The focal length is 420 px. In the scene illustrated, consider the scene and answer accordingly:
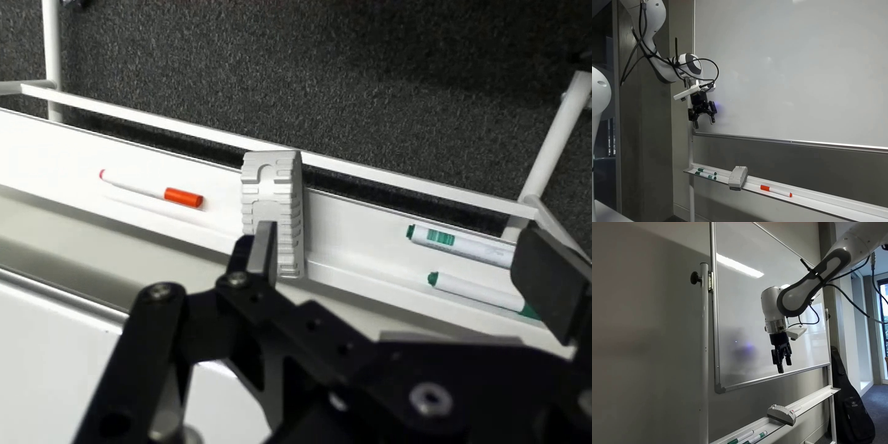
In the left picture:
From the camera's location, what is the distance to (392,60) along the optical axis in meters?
1.01

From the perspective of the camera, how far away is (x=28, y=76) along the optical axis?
1.30 meters

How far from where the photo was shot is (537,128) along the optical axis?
38.62 inches

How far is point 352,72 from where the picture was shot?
104.6cm

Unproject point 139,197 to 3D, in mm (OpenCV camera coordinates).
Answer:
(-197, -31, 527)

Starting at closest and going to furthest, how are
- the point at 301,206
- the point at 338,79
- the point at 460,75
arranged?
the point at 301,206, the point at 460,75, the point at 338,79

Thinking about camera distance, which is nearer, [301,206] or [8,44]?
[301,206]

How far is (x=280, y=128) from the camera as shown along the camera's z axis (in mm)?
1143

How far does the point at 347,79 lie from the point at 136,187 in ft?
2.30

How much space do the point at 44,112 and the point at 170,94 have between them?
0.47 m

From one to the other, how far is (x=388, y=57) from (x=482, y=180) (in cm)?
37.8

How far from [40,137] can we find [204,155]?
2.266 feet

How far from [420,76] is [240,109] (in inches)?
18.58

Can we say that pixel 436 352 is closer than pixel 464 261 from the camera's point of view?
Yes

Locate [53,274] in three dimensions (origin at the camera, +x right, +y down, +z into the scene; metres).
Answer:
(-0.495, 0.108, 0.852)

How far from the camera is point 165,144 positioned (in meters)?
1.25

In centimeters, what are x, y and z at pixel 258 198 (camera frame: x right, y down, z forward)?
(-3.7, -2.4, 41.7)

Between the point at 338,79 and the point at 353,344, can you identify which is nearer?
the point at 353,344

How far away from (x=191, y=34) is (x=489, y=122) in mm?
791

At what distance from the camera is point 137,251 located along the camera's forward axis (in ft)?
3.16

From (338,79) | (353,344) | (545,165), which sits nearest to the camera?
(353,344)

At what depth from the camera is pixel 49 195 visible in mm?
549

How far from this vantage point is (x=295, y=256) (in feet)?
1.41
